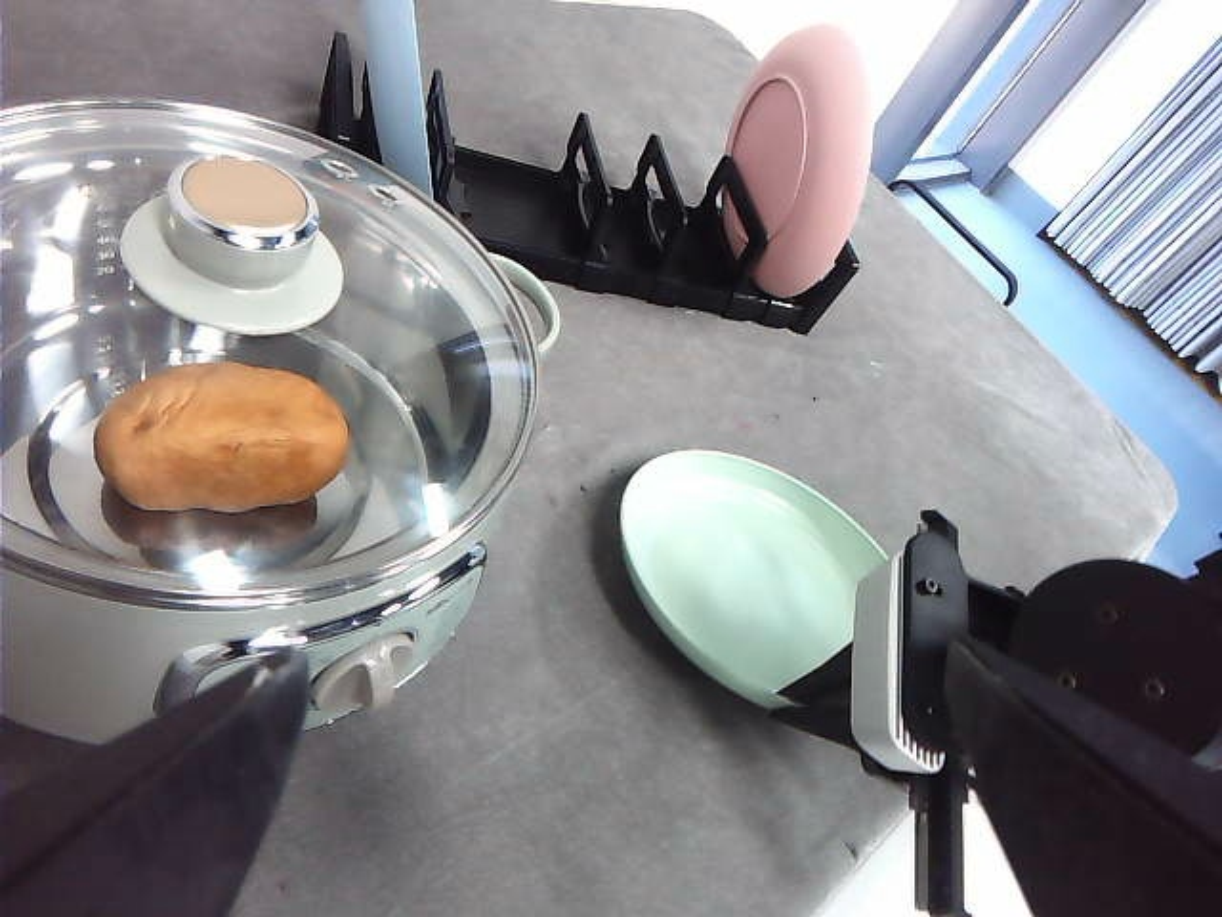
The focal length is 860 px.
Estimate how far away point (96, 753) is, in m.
0.09
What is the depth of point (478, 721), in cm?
41.9
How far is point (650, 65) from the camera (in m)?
0.96
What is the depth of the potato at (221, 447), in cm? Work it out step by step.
True span ≈ 6.1 cm
Opposite edges: (221, 363), (221, 511)
Span in pixels = 511 - 363 = 148 px
Distance = focal length · true span / span in pixels = 860 · 6.1 / 148 = 35.4 cm
